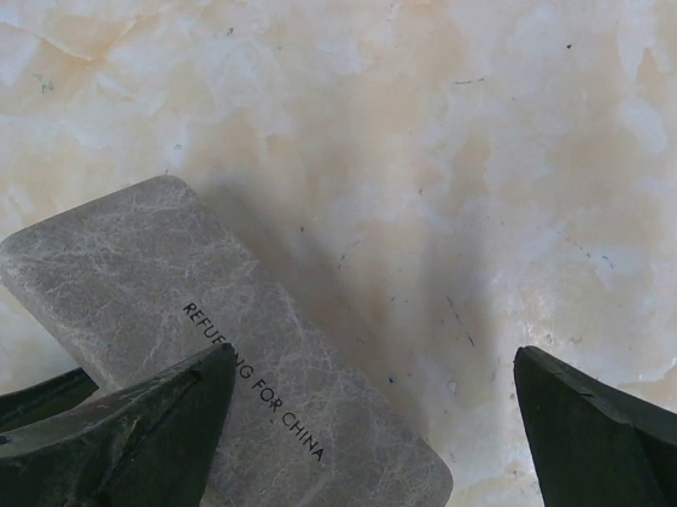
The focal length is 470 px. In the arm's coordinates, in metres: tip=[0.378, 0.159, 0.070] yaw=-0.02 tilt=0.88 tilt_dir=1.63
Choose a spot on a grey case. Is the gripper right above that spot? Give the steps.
Grey case: pixel (326, 488)
Going straight down, the gripper lands at: (387, 341)
Offset right in the picture ≈ -0.015 m
Offset up in the picture ≈ -0.041 m
Picture right, in the arm's axes = (cos(yaw), sin(yaw)) = (cos(-0.02), sin(-0.02)) = (1.000, -0.020)
Picture up, in the arm's axes = (-sin(yaw), cos(yaw)) = (0.020, 1.000)
Move = offset right × picture right + offset up × picture up = -0.015 × (1.000, -0.020) + (-0.041) × (0.020, 1.000) = (-0.016, -0.041) m
Target = tip + move = (0.378, 0.159) + (-0.016, -0.041) = (0.362, 0.118) m
Distance to move = √((-0.016)² + (-0.041)²) = 0.044 m
Lined up (within 0.02 m)? 0.044 ≥ 0.02, so no
